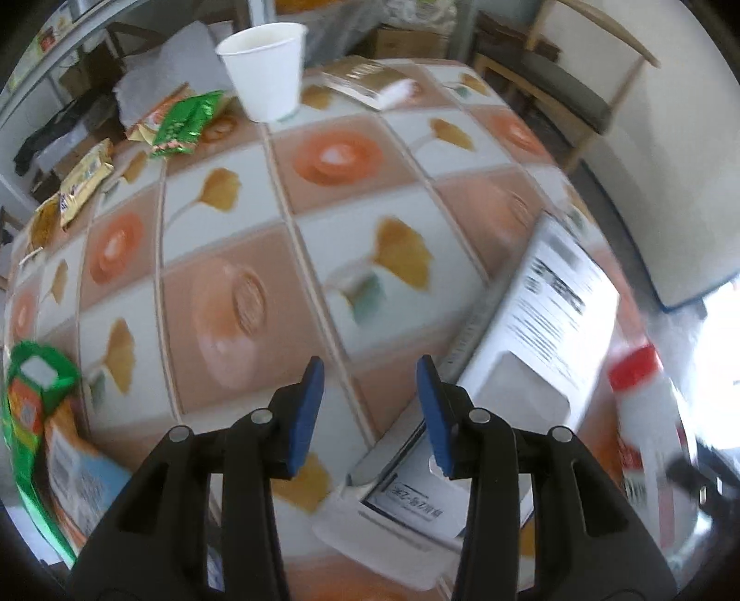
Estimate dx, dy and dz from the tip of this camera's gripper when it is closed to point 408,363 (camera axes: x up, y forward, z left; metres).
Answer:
(-0.001, 0.014, -0.019)

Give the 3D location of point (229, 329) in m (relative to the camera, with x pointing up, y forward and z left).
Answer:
(-0.020, 0.144, 0.079)

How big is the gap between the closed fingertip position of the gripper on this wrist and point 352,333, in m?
0.025

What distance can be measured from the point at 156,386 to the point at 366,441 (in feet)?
0.417

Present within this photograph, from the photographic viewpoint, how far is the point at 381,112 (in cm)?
22.6

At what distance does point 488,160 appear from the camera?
0.691ft

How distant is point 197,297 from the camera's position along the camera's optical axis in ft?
0.490

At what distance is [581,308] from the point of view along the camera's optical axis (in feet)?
0.417

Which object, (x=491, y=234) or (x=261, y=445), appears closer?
(x=261, y=445)

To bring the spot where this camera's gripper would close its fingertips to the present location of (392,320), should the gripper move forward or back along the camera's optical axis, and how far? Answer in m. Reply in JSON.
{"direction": "forward", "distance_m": 0.022}

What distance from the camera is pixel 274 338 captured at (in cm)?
14.4

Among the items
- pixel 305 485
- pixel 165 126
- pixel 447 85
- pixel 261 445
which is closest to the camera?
pixel 261 445

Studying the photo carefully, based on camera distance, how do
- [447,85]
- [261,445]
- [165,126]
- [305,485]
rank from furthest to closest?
[447,85]
[165,126]
[305,485]
[261,445]

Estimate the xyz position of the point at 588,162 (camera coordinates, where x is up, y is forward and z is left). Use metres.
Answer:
(0.620, 0.939, -1.014)

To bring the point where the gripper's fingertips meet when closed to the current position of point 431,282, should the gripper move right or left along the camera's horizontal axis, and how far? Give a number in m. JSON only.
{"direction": "right", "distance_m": 0.035}

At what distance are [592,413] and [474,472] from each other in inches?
5.73

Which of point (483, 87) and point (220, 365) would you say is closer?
point (220, 365)

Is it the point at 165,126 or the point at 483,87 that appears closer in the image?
the point at 165,126

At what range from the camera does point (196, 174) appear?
0.187m

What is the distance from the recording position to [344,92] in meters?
0.224

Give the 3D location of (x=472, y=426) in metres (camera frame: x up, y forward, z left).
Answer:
(-0.037, 0.071, -0.029)

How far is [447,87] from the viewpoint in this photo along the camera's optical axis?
25.8 centimetres

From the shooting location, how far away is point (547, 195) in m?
0.203

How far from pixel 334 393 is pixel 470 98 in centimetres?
32.8

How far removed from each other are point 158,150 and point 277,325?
19.6cm

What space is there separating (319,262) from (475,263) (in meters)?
0.095

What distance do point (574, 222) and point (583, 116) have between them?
55.2cm
